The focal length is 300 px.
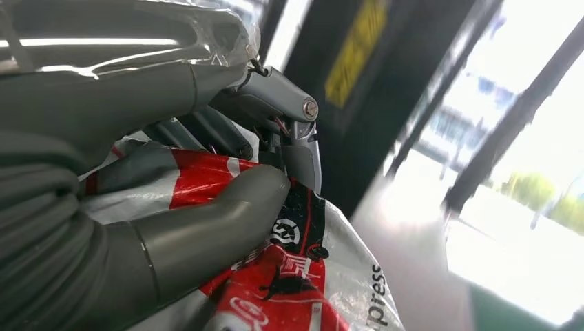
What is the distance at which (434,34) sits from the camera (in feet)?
0.714

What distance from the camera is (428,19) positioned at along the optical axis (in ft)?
0.721

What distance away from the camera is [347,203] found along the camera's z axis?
0.257m

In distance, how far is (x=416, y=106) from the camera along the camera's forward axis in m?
0.223

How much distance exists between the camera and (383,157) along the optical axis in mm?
238

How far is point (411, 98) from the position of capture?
22.4 centimetres

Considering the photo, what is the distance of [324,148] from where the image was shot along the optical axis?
26.3 centimetres

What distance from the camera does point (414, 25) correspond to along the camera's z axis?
22.4 cm
